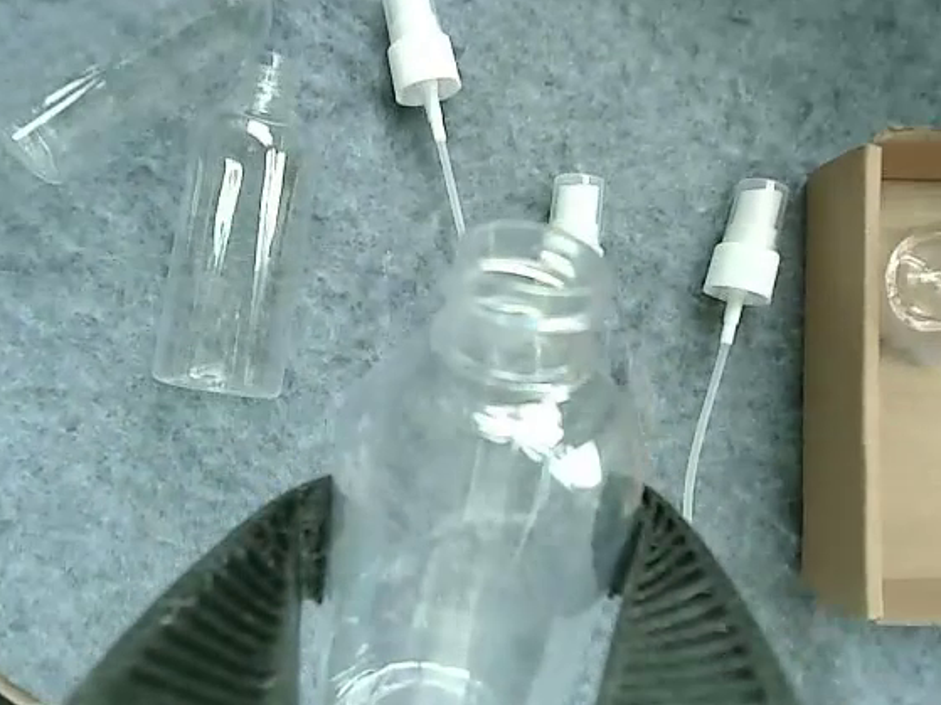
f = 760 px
Need to know how long the small bottle located at (239, 239) is before moving on. Reply in plain English.
Answer: close to 12.1 centimeters
Set the gripper width for the small bottle located at (239, 239): how wide is it? Reply in plain English.
Answer: The small bottle located at (239, 239): about 4.3 centimeters.
